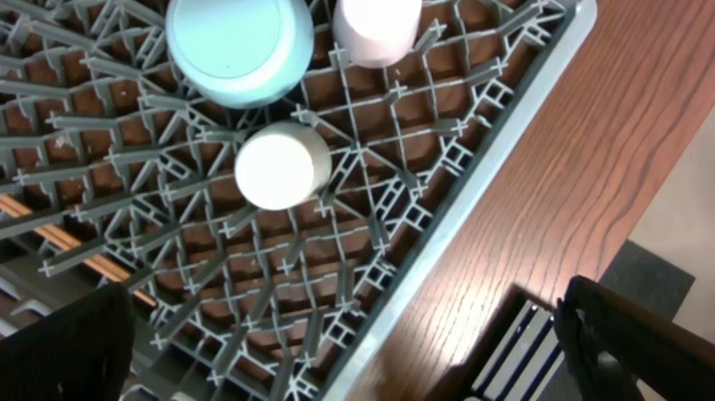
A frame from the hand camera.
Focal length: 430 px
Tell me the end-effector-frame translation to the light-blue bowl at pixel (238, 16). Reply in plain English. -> 3.0 inches to the left, 1.4 inches up and 10.3 inches forward, relative to the hand.
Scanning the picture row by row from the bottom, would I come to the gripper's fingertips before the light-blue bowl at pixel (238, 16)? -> Yes.
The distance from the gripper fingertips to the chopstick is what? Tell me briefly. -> Estimated at 16.4 inches.
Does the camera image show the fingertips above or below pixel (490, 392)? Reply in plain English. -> In the camera image, the fingertips are above pixel (490, 392).
